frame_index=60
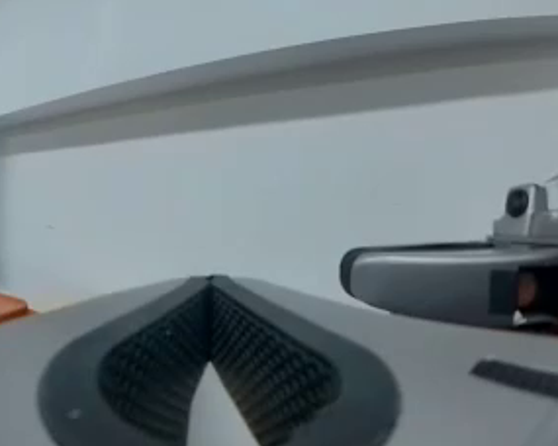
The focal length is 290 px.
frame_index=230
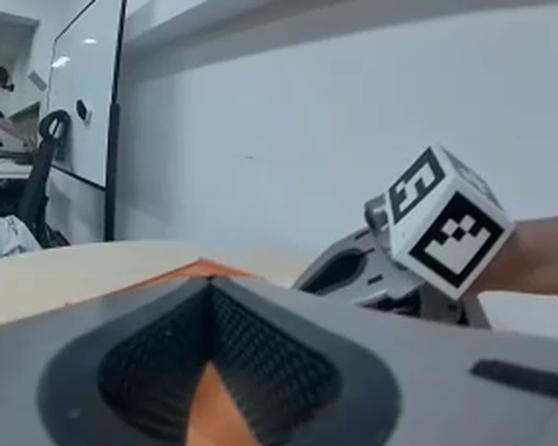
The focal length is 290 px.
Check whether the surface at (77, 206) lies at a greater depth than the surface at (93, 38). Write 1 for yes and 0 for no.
1
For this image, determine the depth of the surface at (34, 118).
3134 mm
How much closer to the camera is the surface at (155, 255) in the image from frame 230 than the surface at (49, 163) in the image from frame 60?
305 mm
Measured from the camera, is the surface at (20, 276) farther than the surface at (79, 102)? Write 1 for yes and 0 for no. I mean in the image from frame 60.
1
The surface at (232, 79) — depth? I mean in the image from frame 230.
922 mm
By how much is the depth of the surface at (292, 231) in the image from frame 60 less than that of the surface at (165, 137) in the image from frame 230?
319 mm
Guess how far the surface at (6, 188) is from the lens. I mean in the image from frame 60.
1094 mm
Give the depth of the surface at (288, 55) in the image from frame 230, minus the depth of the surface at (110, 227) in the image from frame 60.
-201 mm
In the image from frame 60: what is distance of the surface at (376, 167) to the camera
825 mm
